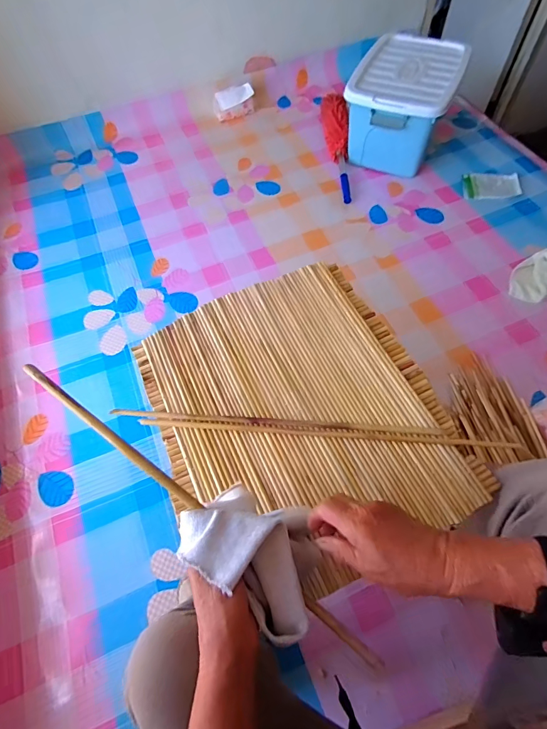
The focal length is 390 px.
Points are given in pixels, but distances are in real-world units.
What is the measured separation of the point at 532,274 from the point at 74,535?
4.103ft

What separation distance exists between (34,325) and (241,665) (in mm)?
990

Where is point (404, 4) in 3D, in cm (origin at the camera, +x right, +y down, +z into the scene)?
(45.7, -125.8, 136.0)

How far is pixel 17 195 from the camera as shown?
1.226 meters

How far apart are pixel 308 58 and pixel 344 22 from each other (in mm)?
163

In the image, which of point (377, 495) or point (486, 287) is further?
point (486, 287)

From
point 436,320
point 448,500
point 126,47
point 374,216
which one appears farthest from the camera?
point 126,47

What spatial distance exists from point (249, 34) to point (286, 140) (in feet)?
1.590

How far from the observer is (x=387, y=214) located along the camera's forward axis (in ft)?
3.897

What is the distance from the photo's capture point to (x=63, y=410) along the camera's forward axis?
929 millimetres

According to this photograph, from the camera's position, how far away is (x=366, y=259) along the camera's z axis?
1066 millimetres

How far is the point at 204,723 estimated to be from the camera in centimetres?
29.2

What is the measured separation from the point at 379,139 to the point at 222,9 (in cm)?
80.5

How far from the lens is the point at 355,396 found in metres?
0.627

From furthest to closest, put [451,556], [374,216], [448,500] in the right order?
[374,216] > [448,500] > [451,556]

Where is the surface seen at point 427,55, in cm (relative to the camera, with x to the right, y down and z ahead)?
(45.5, -91.3, 114.9)

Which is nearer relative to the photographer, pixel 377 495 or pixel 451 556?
pixel 451 556

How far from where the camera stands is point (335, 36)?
4.800 ft

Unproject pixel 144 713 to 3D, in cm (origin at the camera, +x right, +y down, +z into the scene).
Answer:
(-11.1, 30.0, 33.5)

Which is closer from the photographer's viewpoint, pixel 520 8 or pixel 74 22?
pixel 74 22

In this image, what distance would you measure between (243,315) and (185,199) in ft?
2.376

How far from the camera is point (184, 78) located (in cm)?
146.7

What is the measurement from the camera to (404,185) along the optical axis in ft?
4.017
